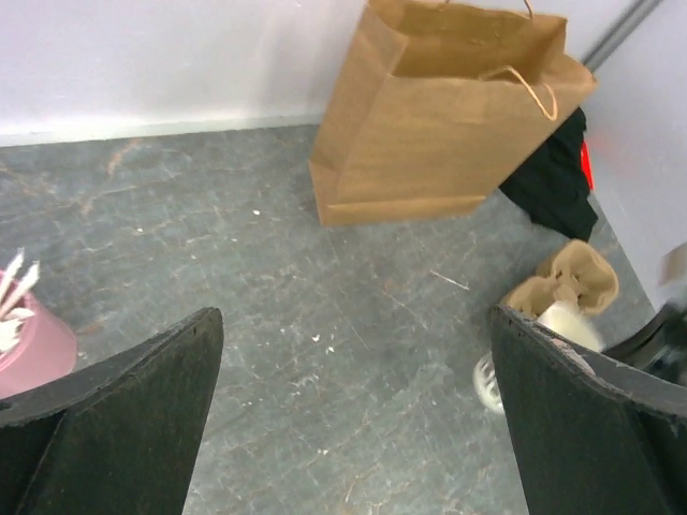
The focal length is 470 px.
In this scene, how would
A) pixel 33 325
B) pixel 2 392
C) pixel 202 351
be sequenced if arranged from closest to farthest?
pixel 202 351, pixel 33 325, pixel 2 392

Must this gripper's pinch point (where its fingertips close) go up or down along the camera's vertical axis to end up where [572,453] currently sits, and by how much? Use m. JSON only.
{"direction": "down", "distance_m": 0.020}

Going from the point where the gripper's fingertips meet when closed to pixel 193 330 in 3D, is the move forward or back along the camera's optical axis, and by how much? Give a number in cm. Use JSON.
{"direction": "back", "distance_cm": 2.4}

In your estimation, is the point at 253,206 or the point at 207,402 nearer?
the point at 207,402

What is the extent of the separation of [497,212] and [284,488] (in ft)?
1.784

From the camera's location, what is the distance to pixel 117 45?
57.8cm

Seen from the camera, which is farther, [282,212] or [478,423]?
[282,212]

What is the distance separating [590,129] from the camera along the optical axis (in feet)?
2.950

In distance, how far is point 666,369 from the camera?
0.992ft

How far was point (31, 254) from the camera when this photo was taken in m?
0.586

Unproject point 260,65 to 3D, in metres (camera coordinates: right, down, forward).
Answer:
(-0.119, -0.275, 0.669)

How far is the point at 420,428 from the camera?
0.612 m

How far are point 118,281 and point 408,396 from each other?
1.334ft

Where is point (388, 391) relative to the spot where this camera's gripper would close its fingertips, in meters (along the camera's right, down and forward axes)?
(0.057, 0.161, 0.473)

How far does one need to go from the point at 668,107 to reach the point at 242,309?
2.511ft

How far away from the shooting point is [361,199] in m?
0.652

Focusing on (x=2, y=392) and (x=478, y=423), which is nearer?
(x=2, y=392)

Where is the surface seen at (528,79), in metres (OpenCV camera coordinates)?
(0.230, -0.220, 0.565)

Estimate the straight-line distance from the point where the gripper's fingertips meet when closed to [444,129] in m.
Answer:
0.421

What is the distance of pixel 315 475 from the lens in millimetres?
560

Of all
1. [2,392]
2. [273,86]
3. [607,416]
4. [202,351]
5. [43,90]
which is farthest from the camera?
[273,86]

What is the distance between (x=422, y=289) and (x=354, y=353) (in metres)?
0.147

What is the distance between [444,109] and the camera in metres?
0.486

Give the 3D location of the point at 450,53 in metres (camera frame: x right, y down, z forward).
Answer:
(0.130, -0.248, 0.557)

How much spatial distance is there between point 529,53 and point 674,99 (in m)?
0.368

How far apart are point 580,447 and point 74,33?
65.8 centimetres

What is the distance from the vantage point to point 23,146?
641 mm
